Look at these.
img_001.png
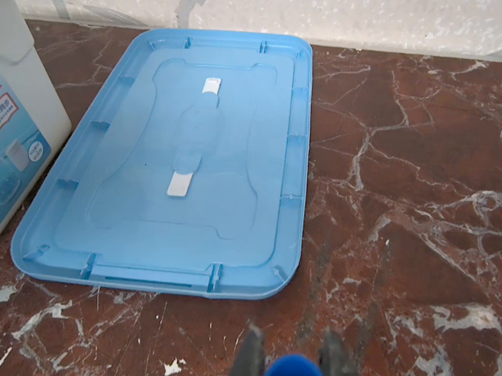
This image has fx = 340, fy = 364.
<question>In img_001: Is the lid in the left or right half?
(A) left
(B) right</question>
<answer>A</answer>
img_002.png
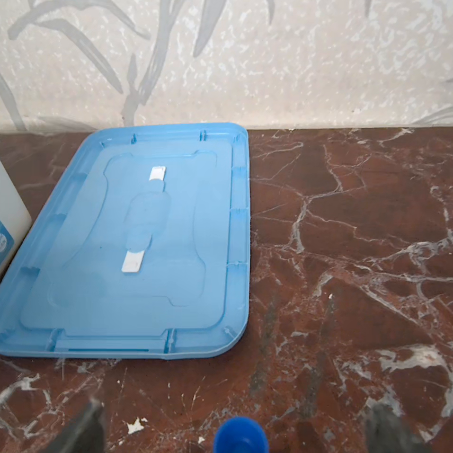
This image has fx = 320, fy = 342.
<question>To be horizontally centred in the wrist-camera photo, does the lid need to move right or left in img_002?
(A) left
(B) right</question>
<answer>B</answer>
